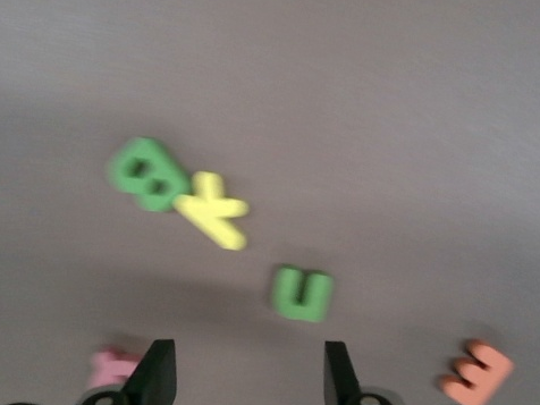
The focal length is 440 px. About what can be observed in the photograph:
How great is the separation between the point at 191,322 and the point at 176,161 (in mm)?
78

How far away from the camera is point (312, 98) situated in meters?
0.20

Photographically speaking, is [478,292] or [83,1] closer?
[83,1]

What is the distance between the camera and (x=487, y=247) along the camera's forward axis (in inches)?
8.22

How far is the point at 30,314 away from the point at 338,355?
0.509 feet

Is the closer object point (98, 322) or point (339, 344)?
point (339, 344)

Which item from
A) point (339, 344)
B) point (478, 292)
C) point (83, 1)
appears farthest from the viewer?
point (478, 292)

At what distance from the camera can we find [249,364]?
217 millimetres

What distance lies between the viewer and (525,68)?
197 millimetres

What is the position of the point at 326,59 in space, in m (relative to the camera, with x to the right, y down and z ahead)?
(0.025, -0.063, 0.196)

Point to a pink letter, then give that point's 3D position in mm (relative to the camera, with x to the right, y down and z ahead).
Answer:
[114, 366], at (-75, 79, 209)

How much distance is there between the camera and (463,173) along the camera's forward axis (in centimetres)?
20.3

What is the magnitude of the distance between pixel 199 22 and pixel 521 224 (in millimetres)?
176

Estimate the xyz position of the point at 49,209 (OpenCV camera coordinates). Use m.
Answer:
(-0.103, 0.003, 0.205)

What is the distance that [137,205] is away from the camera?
20.5 centimetres

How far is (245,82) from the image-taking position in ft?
0.65

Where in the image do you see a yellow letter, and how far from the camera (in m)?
(213, 210), 0.197 m

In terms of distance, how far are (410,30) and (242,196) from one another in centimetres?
10.5

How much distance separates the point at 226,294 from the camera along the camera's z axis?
0.21 meters
